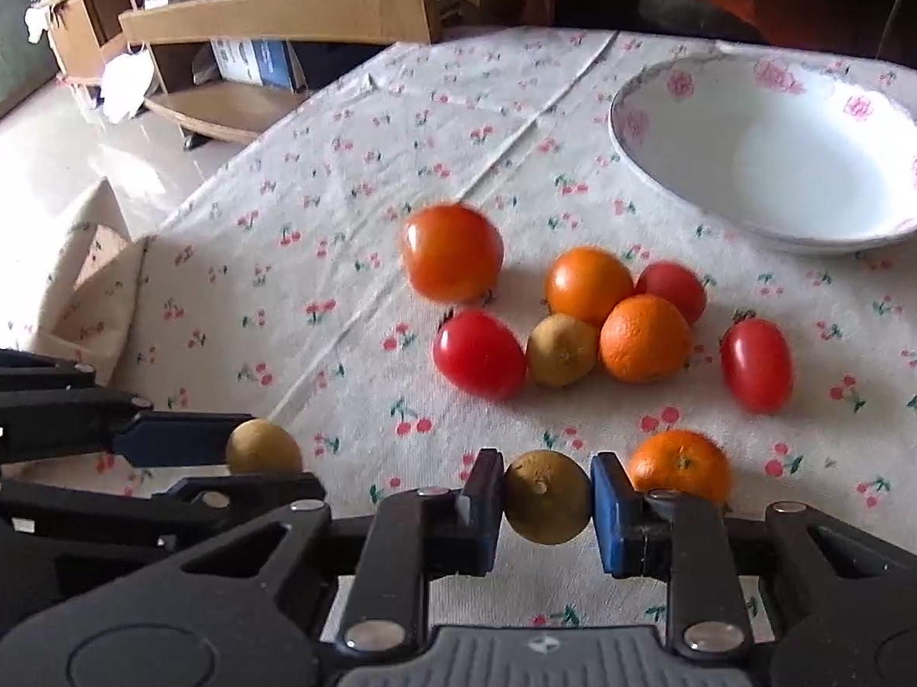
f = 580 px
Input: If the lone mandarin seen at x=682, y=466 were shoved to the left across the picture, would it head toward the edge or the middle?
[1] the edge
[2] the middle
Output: 2
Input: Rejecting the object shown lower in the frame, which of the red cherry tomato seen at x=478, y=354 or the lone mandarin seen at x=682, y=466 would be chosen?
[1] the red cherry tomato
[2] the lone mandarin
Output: 1
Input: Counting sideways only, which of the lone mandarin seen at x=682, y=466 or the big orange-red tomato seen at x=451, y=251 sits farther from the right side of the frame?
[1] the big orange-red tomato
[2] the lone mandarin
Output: 1
